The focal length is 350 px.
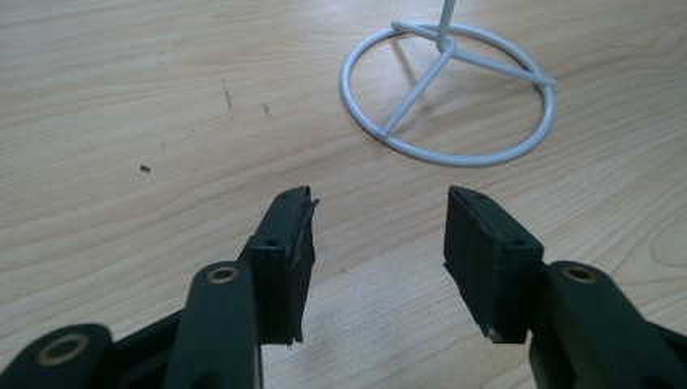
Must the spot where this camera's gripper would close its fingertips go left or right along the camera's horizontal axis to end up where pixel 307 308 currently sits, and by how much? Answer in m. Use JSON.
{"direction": "left", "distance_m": 0.026}

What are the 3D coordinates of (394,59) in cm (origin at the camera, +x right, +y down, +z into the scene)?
(3.6, -9.7, 25.1)

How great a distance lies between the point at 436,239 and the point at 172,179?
143 mm

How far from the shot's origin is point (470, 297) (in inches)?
3.48

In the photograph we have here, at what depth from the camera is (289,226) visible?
0.08m

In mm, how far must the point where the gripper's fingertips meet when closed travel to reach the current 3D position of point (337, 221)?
65

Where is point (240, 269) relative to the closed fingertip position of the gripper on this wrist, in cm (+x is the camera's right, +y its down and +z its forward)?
(-3.0, 0.8, -4.3)

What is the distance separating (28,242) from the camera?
6.66 inches

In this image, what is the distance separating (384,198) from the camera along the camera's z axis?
7.27 inches

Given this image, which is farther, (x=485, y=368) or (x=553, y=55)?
(x=553, y=55)

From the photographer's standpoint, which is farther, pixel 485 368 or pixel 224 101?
pixel 224 101

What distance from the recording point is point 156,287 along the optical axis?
0.517 ft

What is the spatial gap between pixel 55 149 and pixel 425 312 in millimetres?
221

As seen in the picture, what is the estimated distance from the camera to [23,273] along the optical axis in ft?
0.53

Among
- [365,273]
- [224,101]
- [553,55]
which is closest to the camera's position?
[365,273]

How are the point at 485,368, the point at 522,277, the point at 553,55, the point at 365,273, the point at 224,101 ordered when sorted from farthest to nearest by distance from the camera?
the point at 553,55 > the point at 224,101 > the point at 365,273 > the point at 485,368 > the point at 522,277

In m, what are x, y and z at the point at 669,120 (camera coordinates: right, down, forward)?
(0.205, -0.046, 0.219)

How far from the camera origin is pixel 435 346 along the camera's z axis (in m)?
0.14

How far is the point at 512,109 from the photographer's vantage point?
0.731ft

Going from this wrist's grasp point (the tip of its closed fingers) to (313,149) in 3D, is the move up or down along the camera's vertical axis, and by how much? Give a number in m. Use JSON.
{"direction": "up", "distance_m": 0.033}

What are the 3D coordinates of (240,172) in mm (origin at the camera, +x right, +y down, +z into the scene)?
(-57, -12, 193)

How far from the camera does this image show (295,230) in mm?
82

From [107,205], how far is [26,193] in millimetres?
46

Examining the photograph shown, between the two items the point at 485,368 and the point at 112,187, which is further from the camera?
the point at 112,187

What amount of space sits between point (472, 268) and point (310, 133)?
144 mm

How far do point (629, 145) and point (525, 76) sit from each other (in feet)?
0.24

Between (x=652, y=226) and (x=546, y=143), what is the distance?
6.6 centimetres
